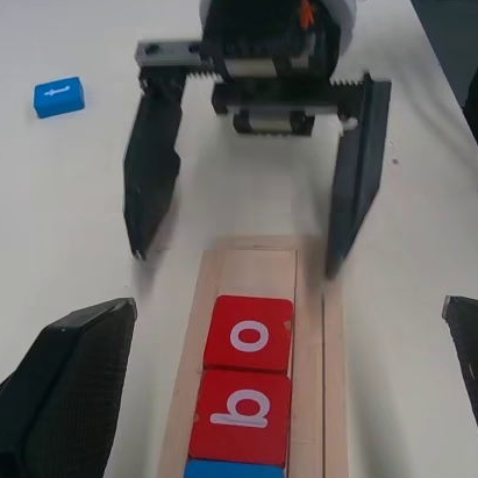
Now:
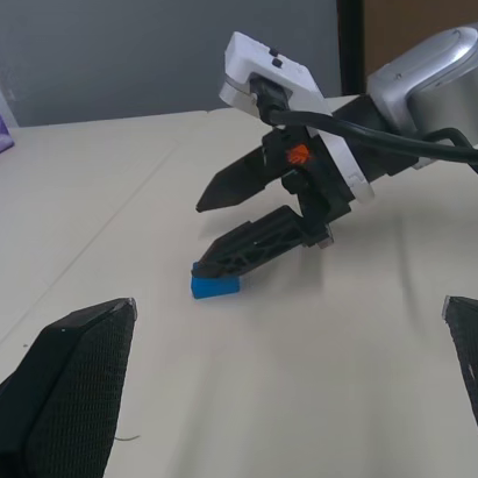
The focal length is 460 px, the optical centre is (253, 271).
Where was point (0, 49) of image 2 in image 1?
out of view
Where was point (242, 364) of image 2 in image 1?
[93, 171]
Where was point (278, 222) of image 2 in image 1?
moved
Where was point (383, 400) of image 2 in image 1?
[222, 184]
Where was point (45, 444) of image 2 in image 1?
on the gripper
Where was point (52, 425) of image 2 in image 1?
on the gripper
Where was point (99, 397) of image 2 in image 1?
on the gripper
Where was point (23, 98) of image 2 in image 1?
out of view
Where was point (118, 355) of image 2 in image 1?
on the gripper
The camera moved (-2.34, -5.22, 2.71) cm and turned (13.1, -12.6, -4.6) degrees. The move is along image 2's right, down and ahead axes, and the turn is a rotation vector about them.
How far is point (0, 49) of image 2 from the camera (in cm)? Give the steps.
Same point in image 1: out of view, so can't triangulate
Estimated depth ≈ 80.5 cm
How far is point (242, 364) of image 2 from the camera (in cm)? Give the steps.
Same point in image 1: (93, 171)
Lens distortion: small
Corrected for the turn = (93, 171) rotated by (-13.1, 12.6, 4.6) degrees = (206, 272)
Disparity in y = 272 − 364 = -92 px
Pixels from centre = 272 − 271 = 1 px
Depth = (focal length × move down − pixels from centre × move ahead) / disparity = (460 × (-5.22) − 1 × 2.71) / (-92) = (-2401.2 − 2.71) / (-92) = -2403.91 / (-92) = 26.1 cm
